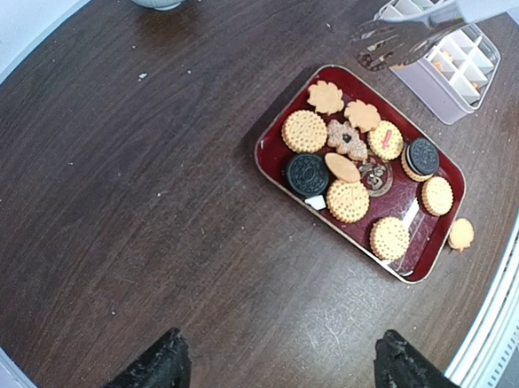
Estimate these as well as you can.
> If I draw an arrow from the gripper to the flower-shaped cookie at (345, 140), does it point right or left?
right
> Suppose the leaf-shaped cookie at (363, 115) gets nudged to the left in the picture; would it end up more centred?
yes
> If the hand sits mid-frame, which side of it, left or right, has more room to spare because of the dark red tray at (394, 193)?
left
